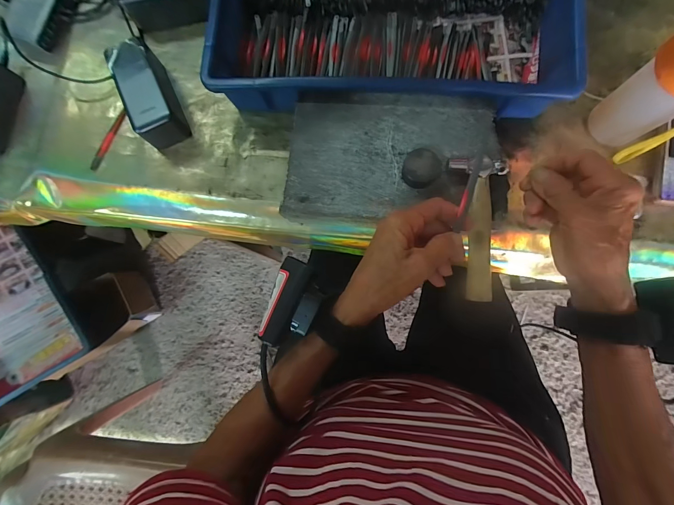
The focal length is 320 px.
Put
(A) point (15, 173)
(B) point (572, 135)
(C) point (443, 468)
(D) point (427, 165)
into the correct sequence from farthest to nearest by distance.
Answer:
(A) point (15, 173), (B) point (572, 135), (D) point (427, 165), (C) point (443, 468)

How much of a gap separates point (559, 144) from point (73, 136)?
2.098ft

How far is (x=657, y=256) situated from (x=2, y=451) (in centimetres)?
141.9

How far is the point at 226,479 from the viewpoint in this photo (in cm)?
25.1

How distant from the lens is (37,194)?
0.438 m

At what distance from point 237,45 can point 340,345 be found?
418 mm

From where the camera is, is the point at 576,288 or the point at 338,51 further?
the point at 338,51

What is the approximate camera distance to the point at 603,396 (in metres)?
0.262

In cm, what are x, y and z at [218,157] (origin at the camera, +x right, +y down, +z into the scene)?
(-15.9, -12.7, 42.3)

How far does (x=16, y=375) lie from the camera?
0.769 metres

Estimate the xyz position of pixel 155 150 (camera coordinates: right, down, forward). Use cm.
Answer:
(-24.5, -13.8, 42.6)

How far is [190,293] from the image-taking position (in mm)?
946

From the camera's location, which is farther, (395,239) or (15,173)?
(15,173)

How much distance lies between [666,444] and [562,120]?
35.6 cm

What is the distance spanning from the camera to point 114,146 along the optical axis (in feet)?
1.409

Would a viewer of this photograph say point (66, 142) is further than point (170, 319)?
No

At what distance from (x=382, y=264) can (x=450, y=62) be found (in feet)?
1.046

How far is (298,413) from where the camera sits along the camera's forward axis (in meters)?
0.279

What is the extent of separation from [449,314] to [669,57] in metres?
0.360

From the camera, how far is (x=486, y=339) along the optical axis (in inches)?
17.96

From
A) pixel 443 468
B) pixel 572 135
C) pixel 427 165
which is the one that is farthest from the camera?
pixel 572 135

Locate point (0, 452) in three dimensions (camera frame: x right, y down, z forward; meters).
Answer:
(-0.866, 0.515, 0.812)

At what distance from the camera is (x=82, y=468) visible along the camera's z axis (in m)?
0.502
